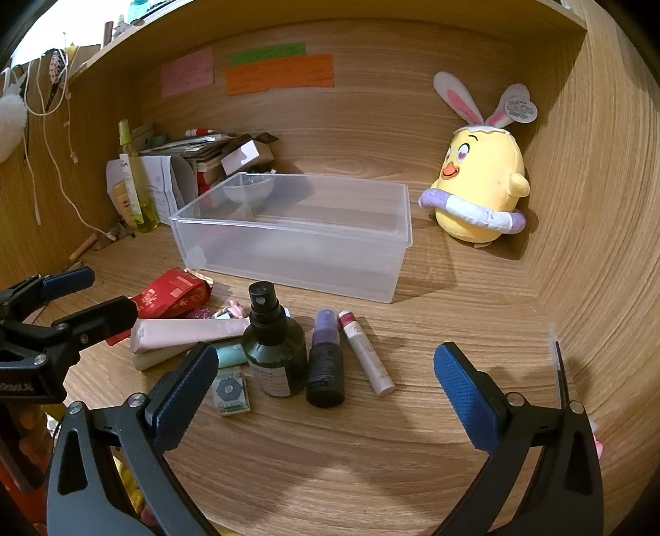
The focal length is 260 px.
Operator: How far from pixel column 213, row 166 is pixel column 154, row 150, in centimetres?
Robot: 13.5 cm
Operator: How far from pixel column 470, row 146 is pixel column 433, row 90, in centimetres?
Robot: 14.7 cm
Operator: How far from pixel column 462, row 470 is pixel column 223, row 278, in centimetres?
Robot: 30.3 cm
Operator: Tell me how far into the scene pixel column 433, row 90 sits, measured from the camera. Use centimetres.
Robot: 32.7 cm
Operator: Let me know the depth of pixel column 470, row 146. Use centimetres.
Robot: 27.4 cm
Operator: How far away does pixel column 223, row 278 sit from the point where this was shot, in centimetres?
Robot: 28.5 cm
